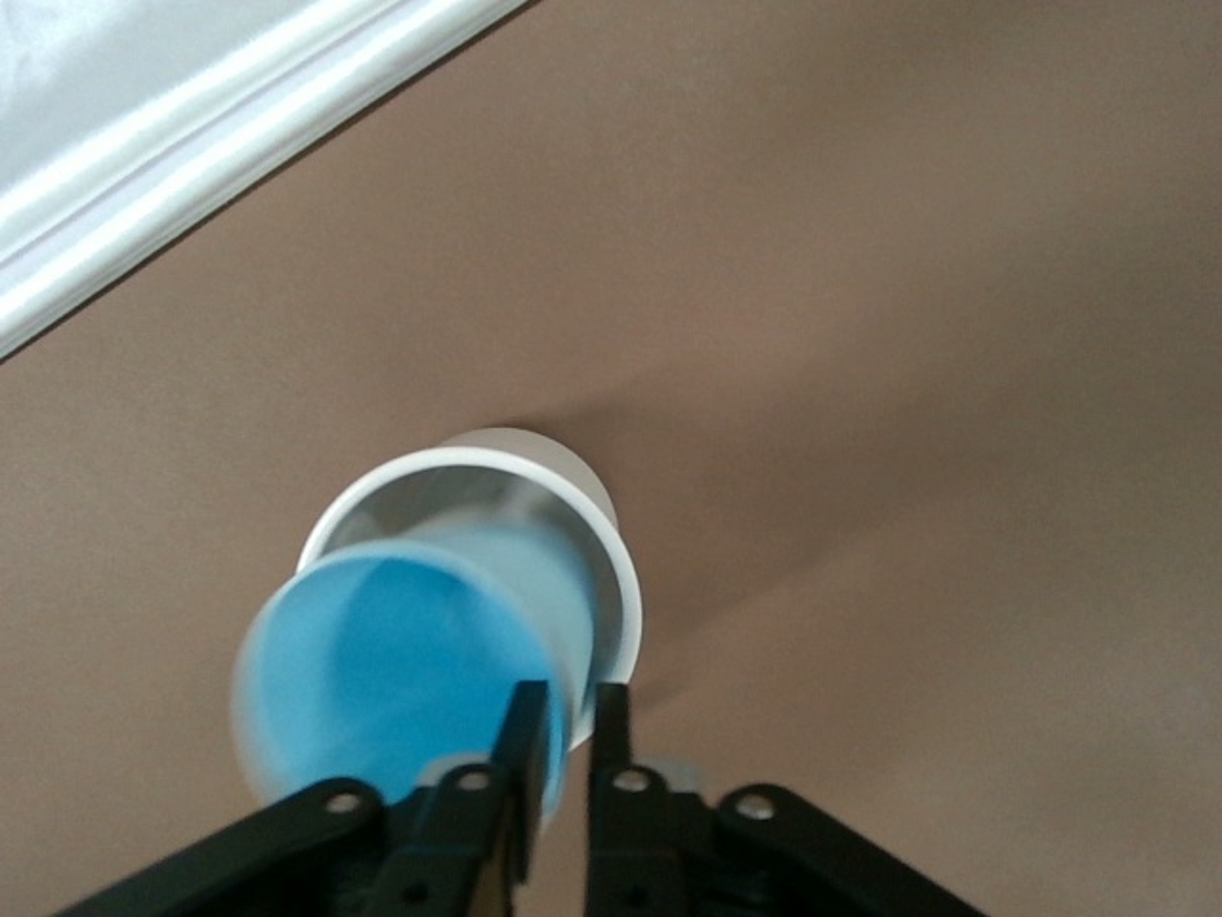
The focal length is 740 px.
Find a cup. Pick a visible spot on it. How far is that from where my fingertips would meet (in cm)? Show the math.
Where the fingertips would meet: pixel (570, 746), depth ~ 16.4 cm
Cup: pixel (464, 554), depth ~ 17.9 cm
Forward = object depth - fingertip depth = 17.9 - 16.4 = 1.5 cm
Right of the fingertips ~ -2.6 cm
Down from the fingertips ~ -4.1 cm
Straight-line distance = sqrt(forward**2 + right**2 + down**2) = sqrt(1.5**2 + (-2.6)**2 + (-4.1)**2) = 5.1 cm
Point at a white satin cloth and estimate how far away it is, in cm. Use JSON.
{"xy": [146, 109], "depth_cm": 24.4}
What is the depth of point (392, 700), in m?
0.195
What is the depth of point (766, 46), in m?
0.254
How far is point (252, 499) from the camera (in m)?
0.278
